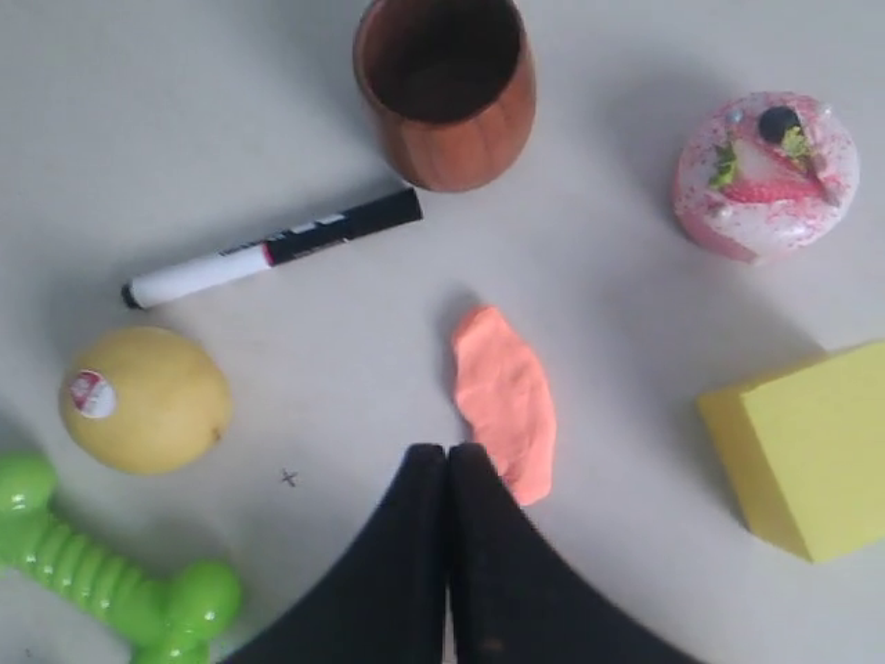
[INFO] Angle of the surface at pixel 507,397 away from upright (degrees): 81
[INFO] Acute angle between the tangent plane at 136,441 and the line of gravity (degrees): 51
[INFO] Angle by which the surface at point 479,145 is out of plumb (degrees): 6
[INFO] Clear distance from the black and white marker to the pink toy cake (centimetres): 10.9
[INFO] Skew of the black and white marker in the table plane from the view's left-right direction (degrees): 17
